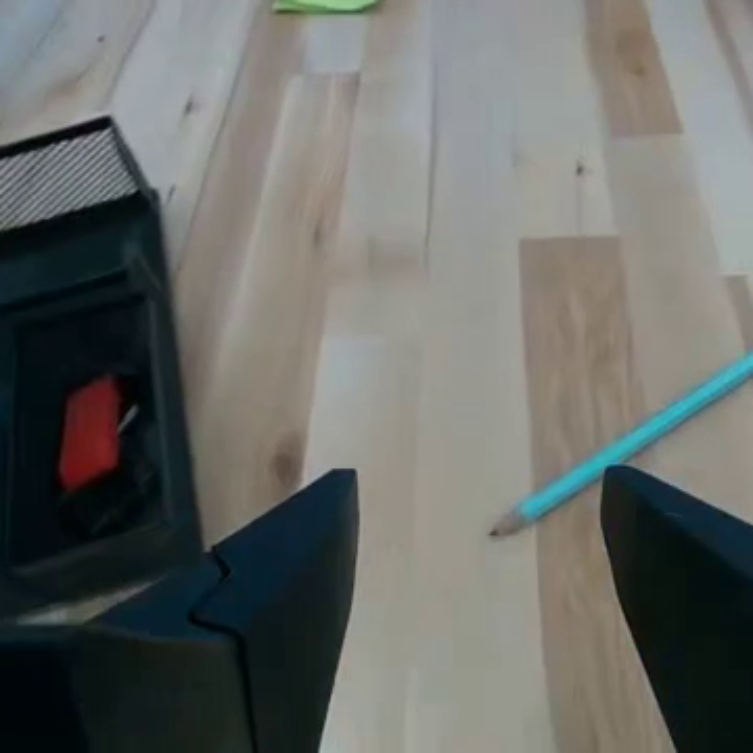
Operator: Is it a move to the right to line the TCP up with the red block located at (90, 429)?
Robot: no
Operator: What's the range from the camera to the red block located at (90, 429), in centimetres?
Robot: 25.7
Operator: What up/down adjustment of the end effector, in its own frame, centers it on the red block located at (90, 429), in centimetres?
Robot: 5.0 down
